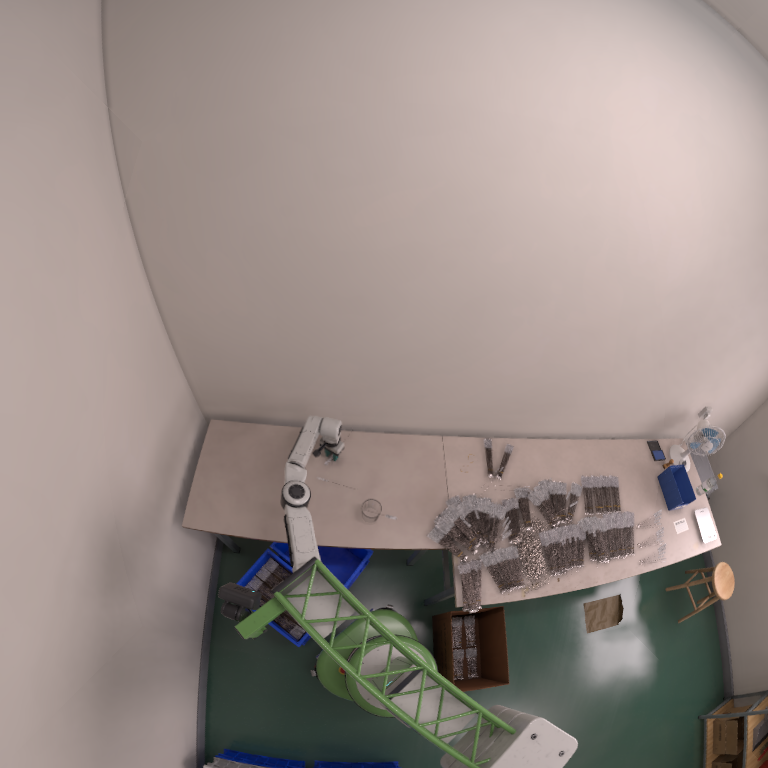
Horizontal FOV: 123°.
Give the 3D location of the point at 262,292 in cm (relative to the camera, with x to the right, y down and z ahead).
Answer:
(-39.4, -29.7, 109.0)

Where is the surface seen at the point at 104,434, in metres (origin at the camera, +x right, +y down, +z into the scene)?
(-0.837, 0.151, 0.837)

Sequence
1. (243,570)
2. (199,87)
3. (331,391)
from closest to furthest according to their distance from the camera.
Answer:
(199,87) → (331,391) → (243,570)

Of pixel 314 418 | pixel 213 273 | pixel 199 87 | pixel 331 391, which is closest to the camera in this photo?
pixel 199 87

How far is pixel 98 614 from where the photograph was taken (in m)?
0.672

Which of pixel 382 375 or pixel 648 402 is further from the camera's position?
pixel 648 402

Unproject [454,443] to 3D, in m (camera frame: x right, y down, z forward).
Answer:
(0.337, 0.284, 1.674)

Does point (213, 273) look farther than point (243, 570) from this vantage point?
No

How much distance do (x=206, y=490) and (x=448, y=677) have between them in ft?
4.686

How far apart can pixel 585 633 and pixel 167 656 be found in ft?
7.705

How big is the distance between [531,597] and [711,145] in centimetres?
177.2

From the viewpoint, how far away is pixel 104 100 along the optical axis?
0.526 m

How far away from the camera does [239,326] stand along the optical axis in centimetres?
119.8

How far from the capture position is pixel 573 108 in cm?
62.2

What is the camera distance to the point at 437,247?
97.6cm

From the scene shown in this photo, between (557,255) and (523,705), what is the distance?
7.569 feet

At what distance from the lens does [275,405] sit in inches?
61.32

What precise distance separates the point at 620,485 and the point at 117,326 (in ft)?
7.633

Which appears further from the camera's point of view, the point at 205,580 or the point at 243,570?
the point at 243,570

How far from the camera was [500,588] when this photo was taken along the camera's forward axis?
1228 millimetres

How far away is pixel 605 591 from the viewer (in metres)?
1.835

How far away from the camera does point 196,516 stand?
50.63 inches

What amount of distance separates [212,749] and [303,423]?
6.429 feet
